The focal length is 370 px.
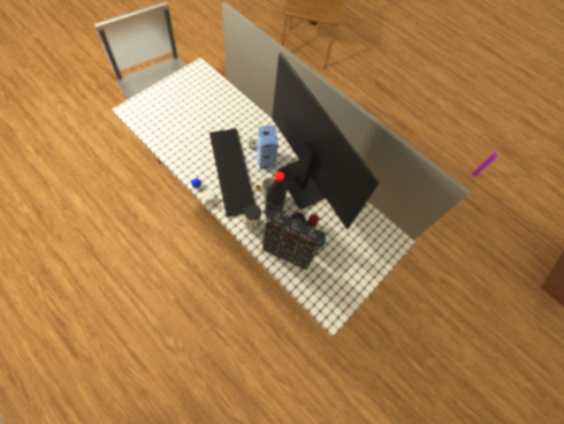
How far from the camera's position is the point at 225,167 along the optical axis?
5.240ft

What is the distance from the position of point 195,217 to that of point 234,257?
380 mm

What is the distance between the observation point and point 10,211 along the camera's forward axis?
232.0 cm

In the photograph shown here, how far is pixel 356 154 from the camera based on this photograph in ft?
3.717

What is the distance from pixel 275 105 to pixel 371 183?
0.605 metres

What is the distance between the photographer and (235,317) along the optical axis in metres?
2.185

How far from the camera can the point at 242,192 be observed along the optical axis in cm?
155.4

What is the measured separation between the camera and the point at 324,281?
1.446 meters

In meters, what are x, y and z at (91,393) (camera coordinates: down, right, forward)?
(0.940, -0.994, 1.958)

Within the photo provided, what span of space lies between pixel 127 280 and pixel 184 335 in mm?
483

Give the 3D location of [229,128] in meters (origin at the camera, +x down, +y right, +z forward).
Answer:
(-0.393, -0.246, 1.707)

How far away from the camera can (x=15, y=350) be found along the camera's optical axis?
78.91 inches

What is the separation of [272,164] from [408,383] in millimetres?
1481

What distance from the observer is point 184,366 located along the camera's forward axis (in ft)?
6.732

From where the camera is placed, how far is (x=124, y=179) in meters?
2.488

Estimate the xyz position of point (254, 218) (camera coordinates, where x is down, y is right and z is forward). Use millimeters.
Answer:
(21, -103, 1396)

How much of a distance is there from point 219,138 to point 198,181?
0.815 ft
